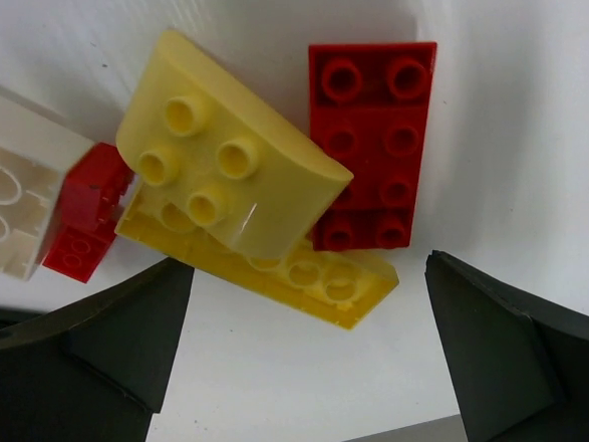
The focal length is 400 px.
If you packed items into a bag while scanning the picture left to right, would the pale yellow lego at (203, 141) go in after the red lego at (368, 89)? No.
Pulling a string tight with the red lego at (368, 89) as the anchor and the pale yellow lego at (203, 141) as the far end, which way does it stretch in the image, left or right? Left.
